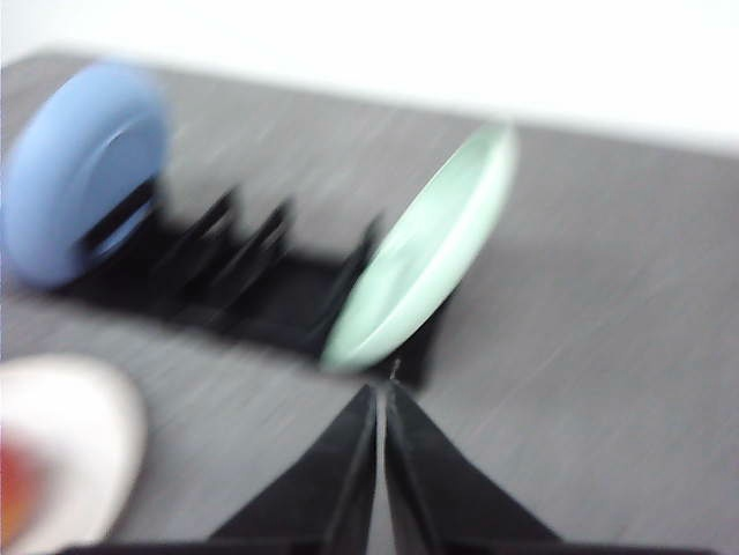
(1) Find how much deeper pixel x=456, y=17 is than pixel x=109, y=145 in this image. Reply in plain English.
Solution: The distance from the camera to pixel x=456, y=17 exceeds that to pixel x=109, y=145 by 27.2 cm.
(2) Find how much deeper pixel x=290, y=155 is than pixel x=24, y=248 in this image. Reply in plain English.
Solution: The distance from the camera to pixel x=290, y=155 exceeds that to pixel x=24, y=248 by 28.1 cm.
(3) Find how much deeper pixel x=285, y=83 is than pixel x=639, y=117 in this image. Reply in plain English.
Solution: The distance from the camera to pixel x=285, y=83 exceeds that to pixel x=639, y=117 by 14.4 cm.
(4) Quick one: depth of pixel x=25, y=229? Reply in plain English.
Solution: The camera sees pixel x=25, y=229 at a depth of 38.9 cm.
